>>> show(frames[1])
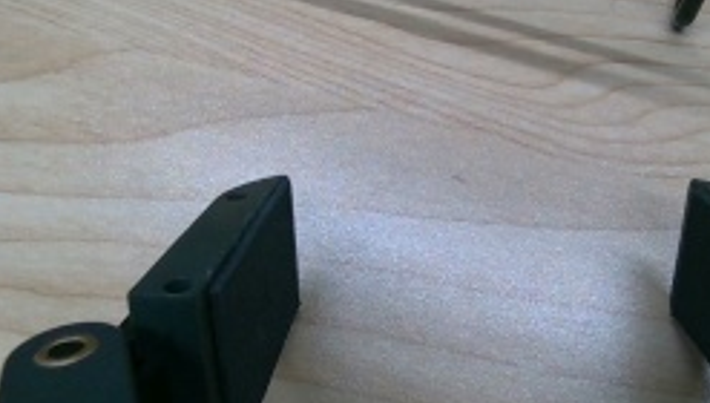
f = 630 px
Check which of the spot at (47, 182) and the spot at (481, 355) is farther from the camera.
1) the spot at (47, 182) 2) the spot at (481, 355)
1) the spot at (47, 182)
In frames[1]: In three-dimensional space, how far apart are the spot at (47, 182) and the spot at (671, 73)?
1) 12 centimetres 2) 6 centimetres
1) 12 centimetres
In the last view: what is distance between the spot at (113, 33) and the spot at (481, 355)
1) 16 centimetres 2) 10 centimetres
2) 10 centimetres
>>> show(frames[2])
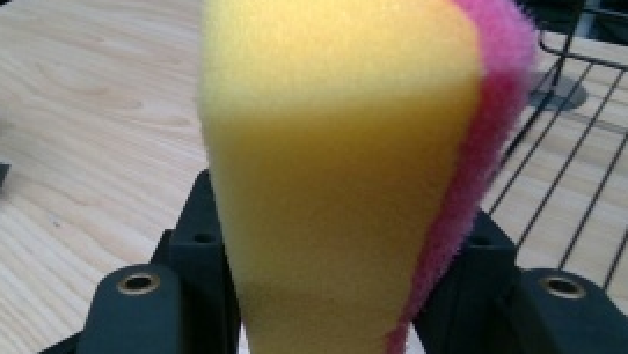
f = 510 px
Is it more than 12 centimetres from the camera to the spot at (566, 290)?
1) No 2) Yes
1) No
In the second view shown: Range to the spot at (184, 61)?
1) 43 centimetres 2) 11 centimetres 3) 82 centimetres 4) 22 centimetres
1) 43 centimetres
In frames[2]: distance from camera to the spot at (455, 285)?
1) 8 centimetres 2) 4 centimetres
1) 8 centimetres
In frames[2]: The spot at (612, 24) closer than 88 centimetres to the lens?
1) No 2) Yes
1) No
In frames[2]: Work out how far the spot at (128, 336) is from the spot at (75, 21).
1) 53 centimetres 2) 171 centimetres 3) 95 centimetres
1) 53 centimetres
